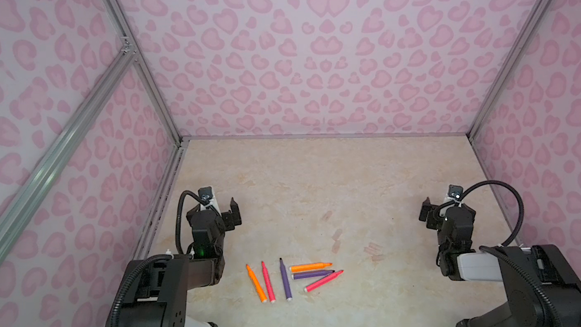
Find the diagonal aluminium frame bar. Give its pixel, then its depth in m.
(10, 224), 0.548 m
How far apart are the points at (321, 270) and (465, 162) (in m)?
0.684
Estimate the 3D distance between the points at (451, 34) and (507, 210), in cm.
61.9
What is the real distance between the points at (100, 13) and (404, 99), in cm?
98.1
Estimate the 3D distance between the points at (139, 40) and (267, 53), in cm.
39.1
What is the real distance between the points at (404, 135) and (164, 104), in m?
0.930
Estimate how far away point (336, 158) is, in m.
1.164
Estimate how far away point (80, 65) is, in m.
0.769
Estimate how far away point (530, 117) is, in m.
0.960
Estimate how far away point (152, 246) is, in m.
0.968
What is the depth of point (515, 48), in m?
0.970
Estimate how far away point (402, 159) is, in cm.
117.3
